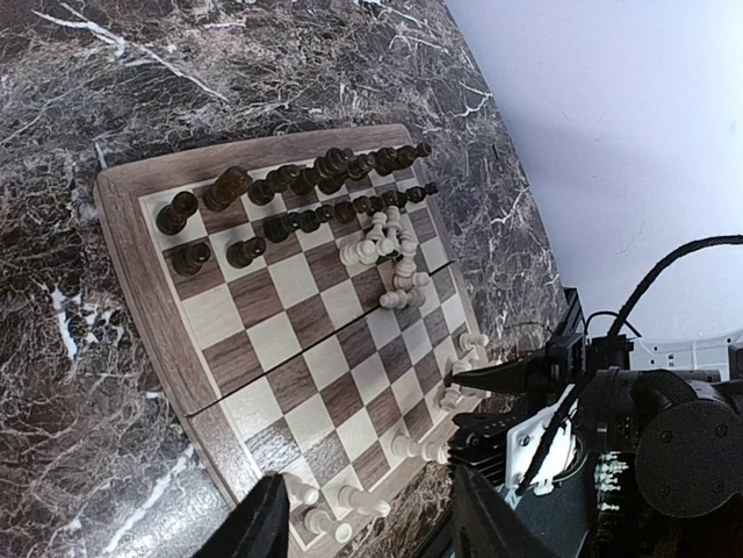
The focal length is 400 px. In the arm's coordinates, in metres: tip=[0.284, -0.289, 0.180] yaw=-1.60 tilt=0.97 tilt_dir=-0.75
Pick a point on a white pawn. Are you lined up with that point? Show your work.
White pawn: at (354, 499)
Going straight down, the gripper lands at: (186, 430)
Error right in the image ≈ 0.108 m
Error up in the image ≈ -0.052 m
Image right, in the arm's axes = (cos(yaw), sin(yaw)) = (cos(-1.60), sin(-1.60)) = (-0.029, -1.000)
Image up, in the arm's axes = (-sin(yaw), cos(yaw)) = (1.000, -0.029)
Move = error right * image right + error up * image up = 0.108 * (-0.029, -1.000) + (-0.052) * (1.000, -0.029) = (-0.055, -0.106) m
Target = tip + move = (0.284, -0.289) + (-0.055, -0.106) = (0.229, -0.395) m
Length of the move = sqrt((-0.055)^2 + (-0.106)^2) = 0.119 m
Lined up (within 0.02 m)? 0.119 >= 0.02, so no
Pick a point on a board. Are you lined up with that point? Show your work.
Board: at (285, 369)
Going straight down, the gripper lands at: (186, 430)
Error right in the image ≈ 0.061 m
Error up in the image ≈ 0.038 m
Image right, in the arm's axes = (cos(yaw), sin(yaw)) = (cos(-1.60), sin(-1.60)) = (-0.029, -1.000)
Image up, in the arm's axes = (-sin(yaw), cos(yaw)) = (1.000, -0.029)
Move = error right * image right + error up * image up = 0.061 * (-0.029, -1.000) + 0.038 * (1.000, -0.029) = (0.036, -0.062) m
Target = tip + move = (0.284, -0.289) + (0.036, -0.062) = (0.320, -0.351) m
Length of the move = sqrt(0.036^2 + (-0.062)^2) = 0.072 m
Lined up (within 0.02 m)? 0.072 >= 0.02, so no
